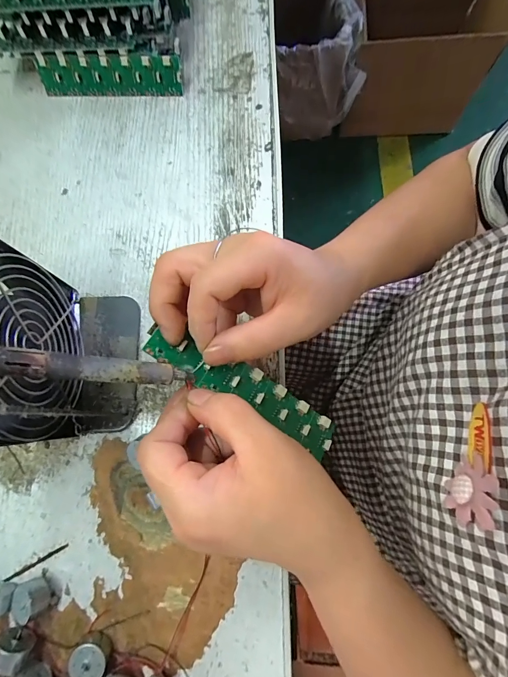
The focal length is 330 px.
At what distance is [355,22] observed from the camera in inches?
33.33

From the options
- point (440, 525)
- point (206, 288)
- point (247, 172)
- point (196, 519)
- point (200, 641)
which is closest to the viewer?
point (196, 519)

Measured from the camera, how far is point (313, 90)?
84.9 centimetres

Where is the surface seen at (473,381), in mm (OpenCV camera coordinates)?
(130, 25, 198)

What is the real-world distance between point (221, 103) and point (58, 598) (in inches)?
17.17

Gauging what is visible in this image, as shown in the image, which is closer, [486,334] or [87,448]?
[486,334]

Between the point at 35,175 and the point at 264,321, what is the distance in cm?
28.5

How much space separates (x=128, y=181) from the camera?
312mm

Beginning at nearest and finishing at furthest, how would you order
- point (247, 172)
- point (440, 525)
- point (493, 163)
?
point (440, 525) → point (493, 163) → point (247, 172)

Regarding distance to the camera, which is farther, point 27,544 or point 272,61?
point 272,61

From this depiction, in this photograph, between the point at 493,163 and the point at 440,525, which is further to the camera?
the point at 493,163

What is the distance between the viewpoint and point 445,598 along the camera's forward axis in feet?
0.615

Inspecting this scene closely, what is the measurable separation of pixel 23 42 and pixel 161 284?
317 mm

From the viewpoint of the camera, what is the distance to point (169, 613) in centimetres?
23.2

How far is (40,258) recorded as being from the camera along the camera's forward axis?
0.291 metres

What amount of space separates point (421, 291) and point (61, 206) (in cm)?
32.2

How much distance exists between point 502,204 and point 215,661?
385 mm

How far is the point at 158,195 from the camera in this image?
1.004 feet

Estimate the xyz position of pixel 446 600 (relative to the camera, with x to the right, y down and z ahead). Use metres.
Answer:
(0.108, 0.147, 0.187)

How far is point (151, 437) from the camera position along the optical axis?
0.165 meters

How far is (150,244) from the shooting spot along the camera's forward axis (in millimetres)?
295

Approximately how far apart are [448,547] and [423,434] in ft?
0.207

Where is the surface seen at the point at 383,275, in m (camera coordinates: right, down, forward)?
(0.098, -0.047, 0.252)
